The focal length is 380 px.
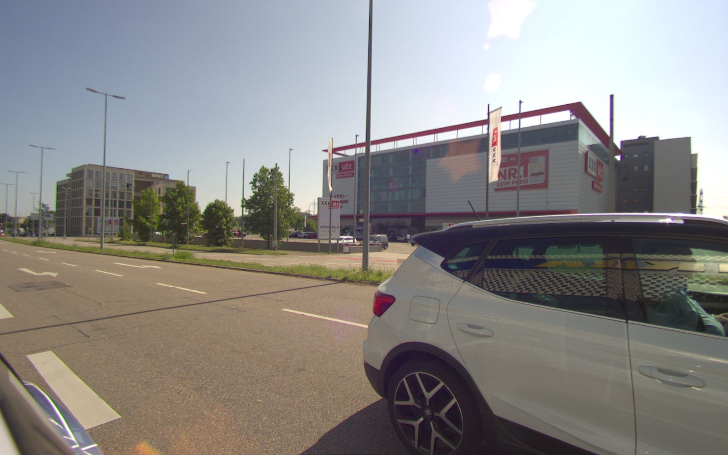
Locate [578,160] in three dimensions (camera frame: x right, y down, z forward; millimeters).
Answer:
(44681, -12845, 76654)

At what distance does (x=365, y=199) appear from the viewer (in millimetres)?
11611

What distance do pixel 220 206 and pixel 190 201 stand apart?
501 inches

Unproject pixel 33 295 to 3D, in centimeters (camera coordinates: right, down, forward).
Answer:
(-794, 165, 923)

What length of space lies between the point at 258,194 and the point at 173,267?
30.3 metres

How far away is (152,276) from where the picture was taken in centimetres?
1318

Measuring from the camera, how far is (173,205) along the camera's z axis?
62.7 m

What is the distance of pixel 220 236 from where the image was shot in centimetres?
5369

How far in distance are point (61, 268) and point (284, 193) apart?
30.3 m

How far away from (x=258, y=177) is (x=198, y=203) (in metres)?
25.6

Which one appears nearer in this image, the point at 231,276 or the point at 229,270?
the point at 231,276

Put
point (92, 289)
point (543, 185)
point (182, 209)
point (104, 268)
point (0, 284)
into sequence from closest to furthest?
point (92, 289) < point (0, 284) < point (104, 268) < point (182, 209) < point (543, 185)

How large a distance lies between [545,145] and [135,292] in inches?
3369

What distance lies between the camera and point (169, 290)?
990cm

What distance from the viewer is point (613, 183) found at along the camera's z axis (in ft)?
71.2

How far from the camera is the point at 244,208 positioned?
153ft

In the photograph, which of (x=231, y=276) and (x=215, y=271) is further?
(x=215, y=271)

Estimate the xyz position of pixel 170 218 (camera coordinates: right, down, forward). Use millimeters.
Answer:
(-31273, -1224, 62974)

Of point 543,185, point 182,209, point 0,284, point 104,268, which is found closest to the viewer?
point 0,284

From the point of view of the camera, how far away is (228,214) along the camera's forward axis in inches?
2197

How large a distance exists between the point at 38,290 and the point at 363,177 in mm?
9489

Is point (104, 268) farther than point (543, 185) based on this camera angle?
No

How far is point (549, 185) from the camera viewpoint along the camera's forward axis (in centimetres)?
7932
